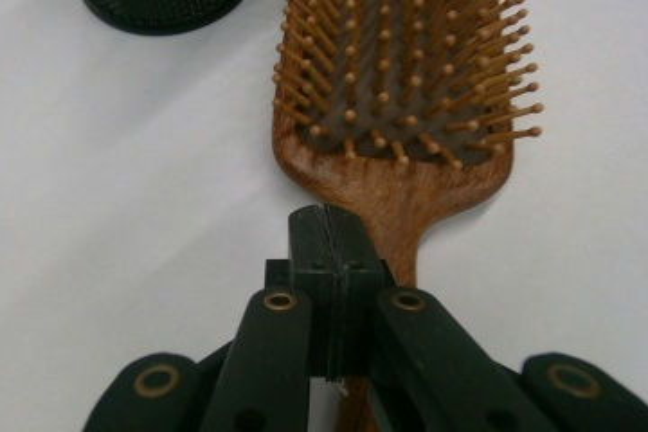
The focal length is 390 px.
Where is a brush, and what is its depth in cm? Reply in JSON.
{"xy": [404, 72], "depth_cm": 11.0}
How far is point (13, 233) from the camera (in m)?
0.139
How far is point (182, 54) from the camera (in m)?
0.166
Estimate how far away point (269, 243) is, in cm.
13.6
